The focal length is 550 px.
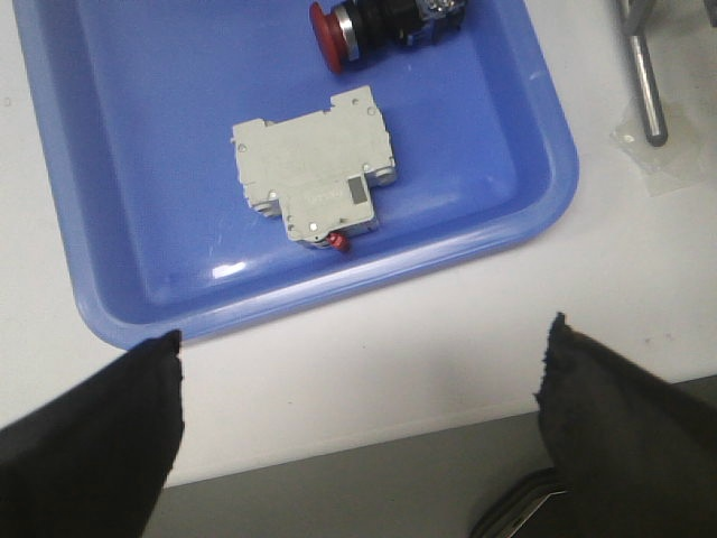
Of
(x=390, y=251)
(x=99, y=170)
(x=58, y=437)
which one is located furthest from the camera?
(x=99, y=170)

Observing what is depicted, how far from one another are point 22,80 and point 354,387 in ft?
0.882

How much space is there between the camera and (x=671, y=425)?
73 mm

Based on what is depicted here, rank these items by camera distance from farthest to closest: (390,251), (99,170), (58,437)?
(99,170) > (390,251) > (58,437)

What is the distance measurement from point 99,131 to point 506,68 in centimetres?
22.7

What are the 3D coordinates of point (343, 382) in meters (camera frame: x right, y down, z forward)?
(-0.009, 0.073, 0.292)

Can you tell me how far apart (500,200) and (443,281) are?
0.053 meters

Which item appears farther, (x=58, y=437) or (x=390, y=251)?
(x=390, y=251)

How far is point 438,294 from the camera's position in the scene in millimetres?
292

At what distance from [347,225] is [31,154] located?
0.665 ft

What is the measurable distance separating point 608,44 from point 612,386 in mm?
273

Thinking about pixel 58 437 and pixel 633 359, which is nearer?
pixel 58 437

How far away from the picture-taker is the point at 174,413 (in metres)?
0.101

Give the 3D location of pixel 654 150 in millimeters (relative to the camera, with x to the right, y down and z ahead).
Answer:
(156, -49, 293)

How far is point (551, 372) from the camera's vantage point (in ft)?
0.334

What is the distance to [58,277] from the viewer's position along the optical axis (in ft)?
1.039

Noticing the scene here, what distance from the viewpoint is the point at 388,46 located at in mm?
312

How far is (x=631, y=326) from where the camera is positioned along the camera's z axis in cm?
28.1

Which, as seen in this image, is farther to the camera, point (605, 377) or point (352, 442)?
point (352, 442)

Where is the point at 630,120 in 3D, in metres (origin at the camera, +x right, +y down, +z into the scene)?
(0.145, -0.066, 0.296)

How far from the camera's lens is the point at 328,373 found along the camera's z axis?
0.293m

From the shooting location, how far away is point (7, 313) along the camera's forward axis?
1.041ft

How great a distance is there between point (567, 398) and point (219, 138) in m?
0.262
